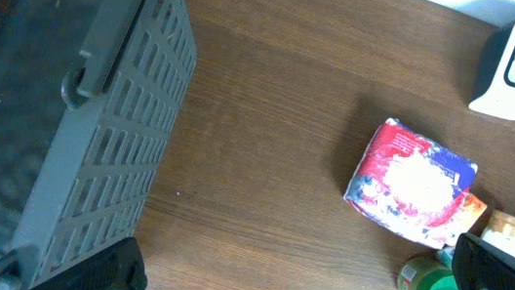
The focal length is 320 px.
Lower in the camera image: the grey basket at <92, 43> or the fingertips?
the fingertips
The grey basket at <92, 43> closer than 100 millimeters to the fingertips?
no
